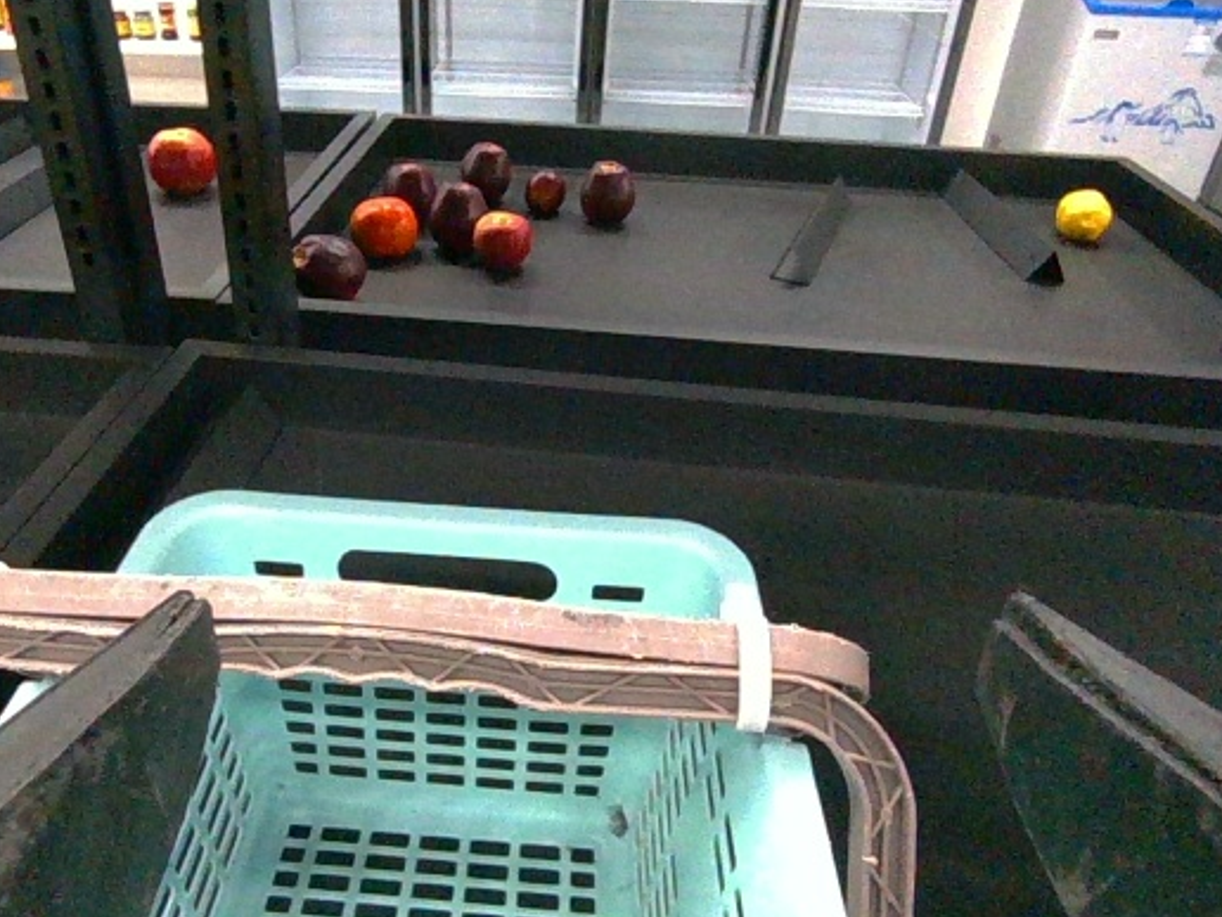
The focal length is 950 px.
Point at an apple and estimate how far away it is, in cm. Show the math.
Pixel: (500, 238)
Edge pixels: (503, 212), (503, 273)
Apparent span = 273 - 212 = 61 px
Real span ≈ 7.8 cm
Distance = focal length · real span / apparent span = 950 · 7.8 / 61 = 121.5 cm
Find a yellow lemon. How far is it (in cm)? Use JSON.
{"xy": [1085, 214], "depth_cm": 134.8}
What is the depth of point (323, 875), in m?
0.495
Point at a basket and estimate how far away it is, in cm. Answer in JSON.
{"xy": [401, 830], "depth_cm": 51.9}
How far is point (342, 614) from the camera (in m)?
0.271
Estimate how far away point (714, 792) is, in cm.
40.9
